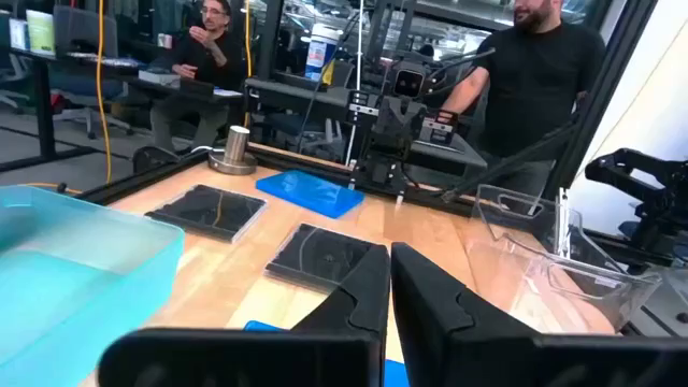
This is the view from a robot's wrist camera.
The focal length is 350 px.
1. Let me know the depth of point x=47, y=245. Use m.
0.354 m
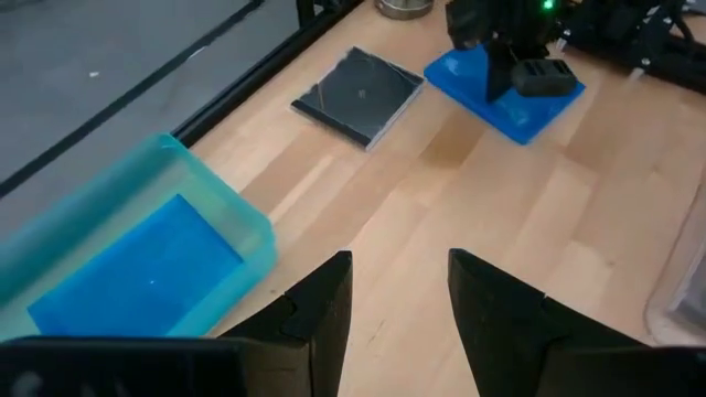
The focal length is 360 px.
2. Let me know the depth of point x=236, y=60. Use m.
1.852 m
